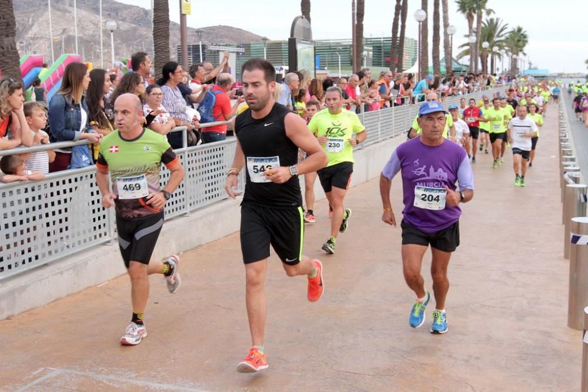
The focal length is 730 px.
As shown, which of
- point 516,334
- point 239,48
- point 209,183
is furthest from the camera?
point 239,48

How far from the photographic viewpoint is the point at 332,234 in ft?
29.2

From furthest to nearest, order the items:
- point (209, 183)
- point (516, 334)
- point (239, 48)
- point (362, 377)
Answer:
point (239, 48)
point (209, 183)
point (516, 334)
point (362, 377)

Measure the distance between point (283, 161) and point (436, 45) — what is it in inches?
1712

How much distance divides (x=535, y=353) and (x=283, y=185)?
7.43 ft

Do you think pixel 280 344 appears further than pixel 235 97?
No

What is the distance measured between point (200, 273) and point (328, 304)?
1.74 metres

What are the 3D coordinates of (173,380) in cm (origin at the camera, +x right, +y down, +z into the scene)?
(-81, 124, 487)

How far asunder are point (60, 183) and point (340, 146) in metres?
3.78

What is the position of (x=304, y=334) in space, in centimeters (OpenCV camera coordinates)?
(9, 111, 582)

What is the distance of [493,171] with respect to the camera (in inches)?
720

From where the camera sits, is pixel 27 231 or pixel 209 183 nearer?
pixel 27 231

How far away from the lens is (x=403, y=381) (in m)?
4.87

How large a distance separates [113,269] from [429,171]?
139 inches

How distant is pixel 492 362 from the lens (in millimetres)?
5203

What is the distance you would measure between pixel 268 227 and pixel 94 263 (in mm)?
2624

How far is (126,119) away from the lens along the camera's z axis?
5316 mm

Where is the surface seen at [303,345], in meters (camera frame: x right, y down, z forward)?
(0.07, 1.15, 5.56)

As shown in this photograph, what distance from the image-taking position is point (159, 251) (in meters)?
8.16

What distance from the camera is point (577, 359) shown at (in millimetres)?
5297

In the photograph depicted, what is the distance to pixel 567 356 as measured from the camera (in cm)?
537

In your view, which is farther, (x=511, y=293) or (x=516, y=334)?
(x=511, y=293)

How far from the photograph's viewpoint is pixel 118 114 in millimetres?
5316
